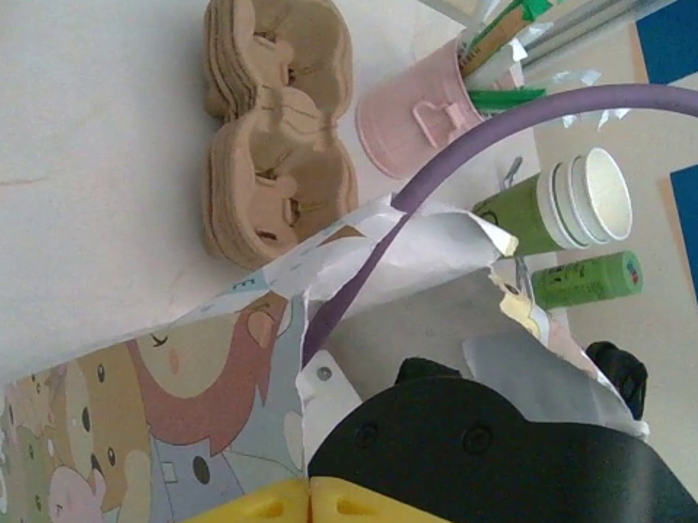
Operator: How far should the jaws open to grab the slim green tube?
(A) 47 millimetres
(B) 101 millimetres
Robot: A
Operator: How far back from the lens is the slim green tube?
(A) 613 millimetres
(B) 1336 millimetres
(C) 2913 millimetres
Robot: A
